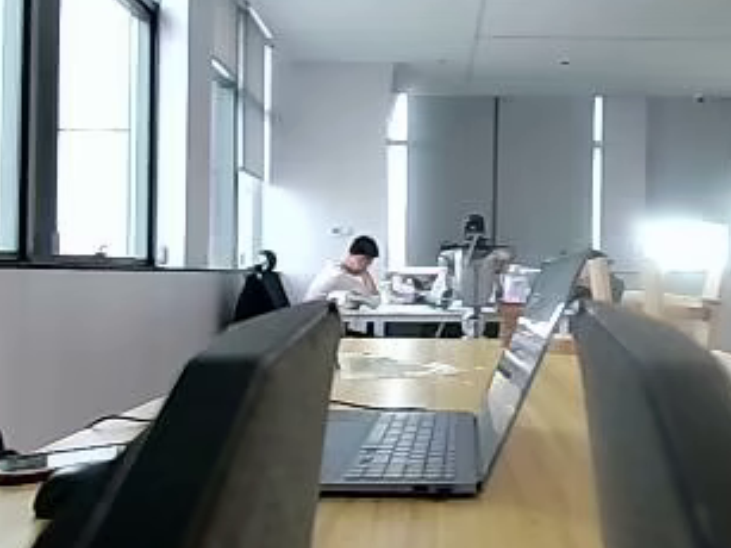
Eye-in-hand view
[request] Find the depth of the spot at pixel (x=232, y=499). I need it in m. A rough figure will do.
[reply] 0.07
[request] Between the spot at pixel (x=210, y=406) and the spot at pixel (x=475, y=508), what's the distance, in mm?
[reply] 512
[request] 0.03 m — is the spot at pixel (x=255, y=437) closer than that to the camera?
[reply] no
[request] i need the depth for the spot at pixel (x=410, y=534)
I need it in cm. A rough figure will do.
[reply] 50
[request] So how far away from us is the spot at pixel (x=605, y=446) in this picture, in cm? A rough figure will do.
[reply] 8
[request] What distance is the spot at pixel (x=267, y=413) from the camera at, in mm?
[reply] 73
